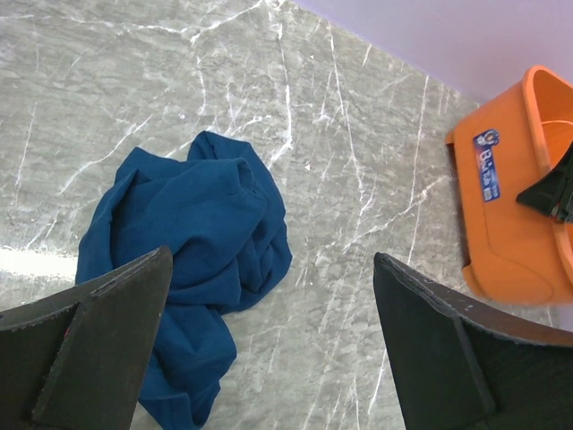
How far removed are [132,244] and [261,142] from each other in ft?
0.767

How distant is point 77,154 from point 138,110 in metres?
0.083

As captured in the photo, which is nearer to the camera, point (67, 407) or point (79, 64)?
point (67, 407)

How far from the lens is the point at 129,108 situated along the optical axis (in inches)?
15.20

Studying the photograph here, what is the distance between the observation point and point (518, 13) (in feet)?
1.878

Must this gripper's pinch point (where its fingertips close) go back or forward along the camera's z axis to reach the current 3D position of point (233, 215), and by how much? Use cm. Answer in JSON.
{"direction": "forward", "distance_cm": 14.5}

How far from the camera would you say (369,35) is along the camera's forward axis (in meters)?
0.625

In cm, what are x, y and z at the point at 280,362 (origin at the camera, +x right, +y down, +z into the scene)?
(-0.5, 16.3, 39.2)

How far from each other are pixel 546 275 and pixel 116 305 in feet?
1.734

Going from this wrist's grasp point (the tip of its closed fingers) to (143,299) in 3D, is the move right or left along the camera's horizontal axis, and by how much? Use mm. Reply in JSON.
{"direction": "left", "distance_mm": 43}

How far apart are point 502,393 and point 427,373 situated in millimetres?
32

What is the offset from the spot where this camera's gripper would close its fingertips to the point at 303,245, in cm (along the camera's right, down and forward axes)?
(2.9, 1.9, 29.9)

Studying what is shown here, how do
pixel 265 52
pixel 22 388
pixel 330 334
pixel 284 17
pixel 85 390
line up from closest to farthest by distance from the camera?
pixel 22 388, pixel 85 390, pixel 330 334, pixel 265 52, pixel 284 17

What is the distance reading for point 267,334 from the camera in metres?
0.393

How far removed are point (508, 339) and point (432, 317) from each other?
2.8cm

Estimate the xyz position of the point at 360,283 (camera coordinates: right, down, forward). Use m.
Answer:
(0.102, 0.090, 0.476)

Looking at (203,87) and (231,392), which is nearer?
(231,392)

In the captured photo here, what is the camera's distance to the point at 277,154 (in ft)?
1.532

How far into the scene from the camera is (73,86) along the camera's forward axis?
364mm

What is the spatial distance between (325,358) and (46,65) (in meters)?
0.443

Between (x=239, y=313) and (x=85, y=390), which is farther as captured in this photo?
(x=239, y=313)

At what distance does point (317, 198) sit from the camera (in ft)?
1.573

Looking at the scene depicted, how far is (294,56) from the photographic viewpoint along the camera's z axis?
0.531 m

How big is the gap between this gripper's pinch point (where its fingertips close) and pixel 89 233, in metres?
0.198

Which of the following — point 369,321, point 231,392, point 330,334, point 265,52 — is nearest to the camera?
point 231,392

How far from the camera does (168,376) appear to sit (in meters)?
0.286

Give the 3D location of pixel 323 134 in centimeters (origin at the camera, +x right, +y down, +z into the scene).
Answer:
(5.7, -12.1, 51.7)
